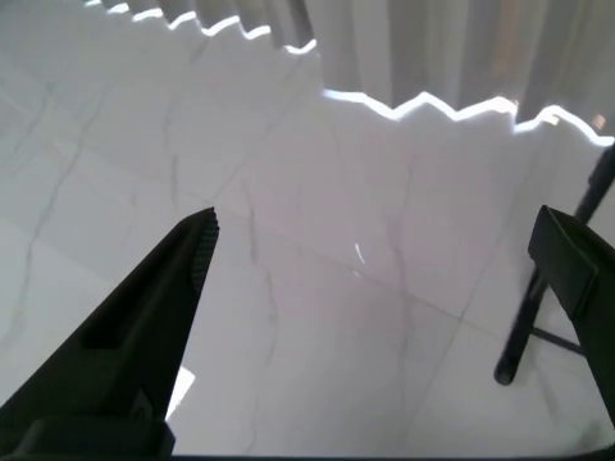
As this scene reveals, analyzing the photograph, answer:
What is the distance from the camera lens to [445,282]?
0.971m

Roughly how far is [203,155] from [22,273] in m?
0.594

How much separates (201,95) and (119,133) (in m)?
0.292

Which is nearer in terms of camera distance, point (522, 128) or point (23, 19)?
point (522, 128)

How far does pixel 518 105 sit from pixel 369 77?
0.449m

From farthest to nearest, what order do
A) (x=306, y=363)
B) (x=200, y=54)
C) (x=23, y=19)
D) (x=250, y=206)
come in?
(x=23, y=19)
(x=200, y=54)
(x=250, y=206)
(x=306, y=363)

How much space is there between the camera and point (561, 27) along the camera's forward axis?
0.930 m

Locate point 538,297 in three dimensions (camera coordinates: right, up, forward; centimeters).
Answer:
(50.4, -14.7, 86.2)

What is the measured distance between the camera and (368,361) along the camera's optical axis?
92.0 centimetres

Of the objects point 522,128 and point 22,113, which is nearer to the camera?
point 522,128

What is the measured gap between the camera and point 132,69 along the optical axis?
61.02 inches

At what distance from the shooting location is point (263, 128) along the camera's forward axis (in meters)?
1.302

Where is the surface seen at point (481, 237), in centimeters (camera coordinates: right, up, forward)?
(43.4, -1.8, 100.3)

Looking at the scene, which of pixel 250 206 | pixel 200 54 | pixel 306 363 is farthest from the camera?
pixel 200 54

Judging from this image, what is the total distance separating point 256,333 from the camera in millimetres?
1000

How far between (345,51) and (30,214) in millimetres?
1073

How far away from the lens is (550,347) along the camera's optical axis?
85.0cm

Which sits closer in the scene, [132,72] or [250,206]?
[250,206]

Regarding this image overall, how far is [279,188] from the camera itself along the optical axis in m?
1.188

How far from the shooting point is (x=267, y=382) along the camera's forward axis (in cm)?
94.2

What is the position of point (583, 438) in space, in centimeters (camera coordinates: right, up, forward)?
(54.0, -40.9, 76.0)

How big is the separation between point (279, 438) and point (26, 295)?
80.3 centimetres

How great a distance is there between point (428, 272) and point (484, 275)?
13.2cm
